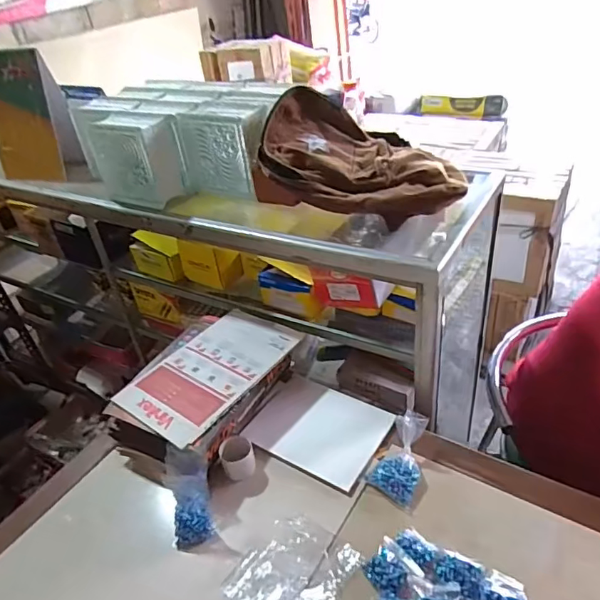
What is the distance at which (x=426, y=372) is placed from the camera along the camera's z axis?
3.168ft

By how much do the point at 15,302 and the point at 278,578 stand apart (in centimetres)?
172.4

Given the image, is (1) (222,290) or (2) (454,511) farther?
(1) (222,290)

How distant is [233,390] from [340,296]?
0.31m

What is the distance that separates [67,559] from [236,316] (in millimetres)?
560

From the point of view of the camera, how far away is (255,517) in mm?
858

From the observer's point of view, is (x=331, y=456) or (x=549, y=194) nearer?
(x=331, y=456)

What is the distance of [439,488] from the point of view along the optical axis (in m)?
0.85

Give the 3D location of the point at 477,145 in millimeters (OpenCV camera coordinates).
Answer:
(785, -684, 2220)

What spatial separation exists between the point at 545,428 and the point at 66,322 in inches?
70.66

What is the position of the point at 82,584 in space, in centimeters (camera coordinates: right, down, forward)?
(-35.2, 46.1, 81.0)

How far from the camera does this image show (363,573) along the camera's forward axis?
0.75 metres

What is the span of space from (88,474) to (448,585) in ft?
2.20

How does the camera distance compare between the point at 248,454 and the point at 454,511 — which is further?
the point at 248,454

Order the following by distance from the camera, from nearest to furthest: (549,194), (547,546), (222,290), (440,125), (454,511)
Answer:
1. (547,546)
2. (454,511)
3. (222,290)
4. (549,194)
5. (440,125)

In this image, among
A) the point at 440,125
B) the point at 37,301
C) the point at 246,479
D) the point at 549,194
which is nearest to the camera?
the point at 246,479

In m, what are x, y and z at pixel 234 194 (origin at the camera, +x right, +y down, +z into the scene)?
(-0.153, -0.244, 1.162)

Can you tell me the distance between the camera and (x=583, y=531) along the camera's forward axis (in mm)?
741

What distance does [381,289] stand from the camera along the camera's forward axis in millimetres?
1039

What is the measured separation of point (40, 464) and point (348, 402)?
60.27 inches

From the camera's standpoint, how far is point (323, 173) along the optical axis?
97.1 centimetres

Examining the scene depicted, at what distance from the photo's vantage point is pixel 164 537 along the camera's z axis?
835 mm

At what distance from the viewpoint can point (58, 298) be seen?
2032 mm
